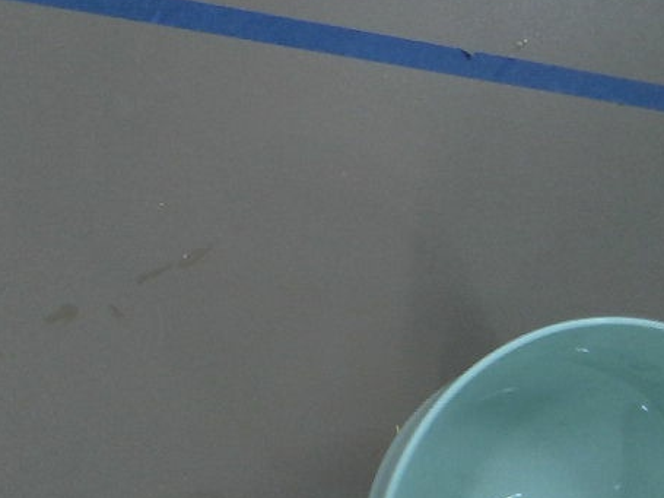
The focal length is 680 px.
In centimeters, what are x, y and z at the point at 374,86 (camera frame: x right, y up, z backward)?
(1.5, 5.7, -23.4)

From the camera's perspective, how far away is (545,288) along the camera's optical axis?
247 millimetres

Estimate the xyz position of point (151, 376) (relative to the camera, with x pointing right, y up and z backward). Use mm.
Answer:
(-57, -40, -216)

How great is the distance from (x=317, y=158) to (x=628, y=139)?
0.395ft

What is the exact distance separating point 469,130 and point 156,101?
0.109 meters

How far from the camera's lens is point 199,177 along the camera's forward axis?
0.724 feet

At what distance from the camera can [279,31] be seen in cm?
22.7

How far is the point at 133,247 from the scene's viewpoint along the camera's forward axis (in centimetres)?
21.6

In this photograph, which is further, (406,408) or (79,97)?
(406,408)

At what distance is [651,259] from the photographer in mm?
257

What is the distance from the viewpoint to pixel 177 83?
0.720ft

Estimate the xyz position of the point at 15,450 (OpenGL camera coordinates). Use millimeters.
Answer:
(-96, -61, -207)

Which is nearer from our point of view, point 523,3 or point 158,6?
point 158,6

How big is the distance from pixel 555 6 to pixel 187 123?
5.64 inches

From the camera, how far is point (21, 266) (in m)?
0.208

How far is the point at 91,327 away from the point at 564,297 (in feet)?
0.538

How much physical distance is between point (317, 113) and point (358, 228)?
4.2cm

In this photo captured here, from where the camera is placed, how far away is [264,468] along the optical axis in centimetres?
22.4

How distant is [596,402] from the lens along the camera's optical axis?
21.1 centimetres

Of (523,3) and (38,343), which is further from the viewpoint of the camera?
(523,3)

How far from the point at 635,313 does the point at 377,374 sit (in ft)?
0.334
